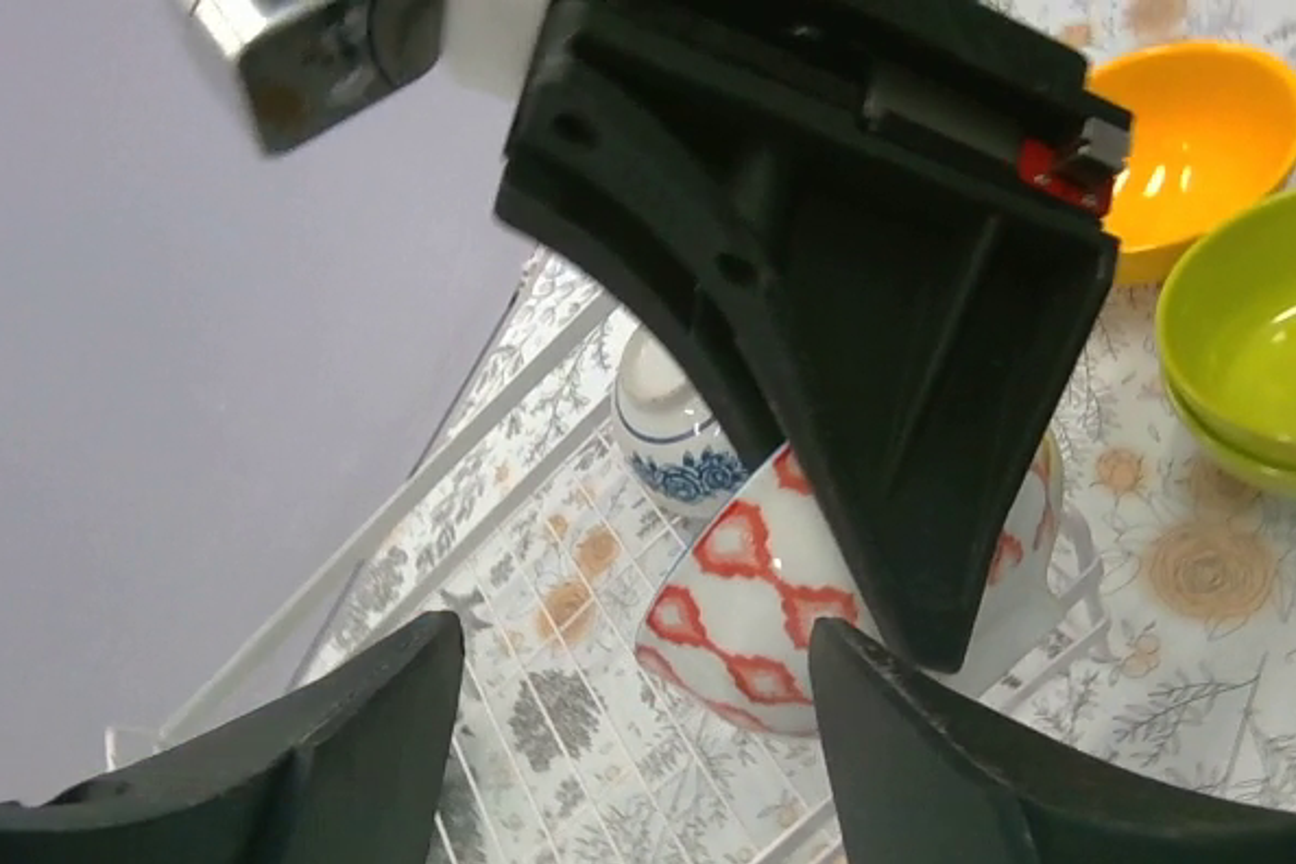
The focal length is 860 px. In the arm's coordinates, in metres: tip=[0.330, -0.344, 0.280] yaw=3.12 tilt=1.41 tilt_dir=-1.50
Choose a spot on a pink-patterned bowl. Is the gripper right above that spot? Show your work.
Pink-patterned bowl: at (734, 612)
Spot straight below the gripper: (709, 685)
Error right in the picture: about 0.010 m
Error up in the picture: about 0.009 m
Picture right, in the arm's axes = (cos(yaw), sin(yaw)) = (cos(3.12), sin(3.12)) = (-1.000, 0.022)
Picture up, in the arm's axes = (-sin(yaw), cos(yaw)) = (-0.022, -1.000)
Move = error right * picture right + error up * picture up = 0.010 * (-1.000, 0.022) + 0.009 * (-0.022, -1.000) = (-0.010, -0.009) m
Target = tip + move = (0.330, -0.344) + (-0.010, -0.009) = (0.320, -0.353) m
Length of the move = sqrt((-0.010)^2 + (-0.009)^2) = 0.013 m
Lined up (within 0.02 m)? 0.013 < 0.02, so yes
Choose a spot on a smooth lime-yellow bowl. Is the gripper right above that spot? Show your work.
Smooth lime-yellow bowl: at (1257, 306)
Spot straight below the gripper: (709, 685)
Error right in the picture: about 0.156 m
Error up in the picture: about 0.178 m
Picture right, in the arm's axes = (cos(yaw), sin(yaw)) = (cos(3.12), sin(3.12)) = (-1.000, 0.022)
Picture up, in the arm's axes = (-sin(yaw), cos(yaw)) = (-0.022, -1.000)
Move = error right * picture right + error up * picture up = 0.156 * (-1.000, 0.022) + 0.178 * (-0.022, -1.000) = (-0.160, -0.175) m
Target = tip + move = (0.330, -0.344) + (-0.160, -0.175) = (0.170, -0.519) m
Length of the move = sqrt((-0.160)^2 + (-0.175)^2) = 0.237 m
Lined up (within 0.02 m)? 0.237 >= 0.02, so no
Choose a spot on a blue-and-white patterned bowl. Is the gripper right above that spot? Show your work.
Blue-and-white patterned bowl: at (681, 457)
Spot straight below the gripper: (709, 685)
Error right in the picture: about -0.072 m
Error up in the picture: about 0.158 m
Picture right, in the arm's axes = (cos(yaw), sin(yaw)) = (cos(3.12), sin(3.12)) = (-1.000, 0.022)
Picture up, in the arm's axes = (-sin(yaw), cos(yaw)) = (-0.022, -1.000)
Move = error right * picture right + error up * picture up = -0.072 * (-1.000, 0.022) + 0.158 * (-0.022, -1.000) = (0.069, -0.160) m
Target = tip + move = (0.330, -0.344) + (0.069, -0.160) = (0.399, -0.504) m
Length of the move = sqrt(0.069^2 + (-0.160)^2) = 0.174 m
Lined up (within 0.02 m)? 0.174 >= 0.02, so no
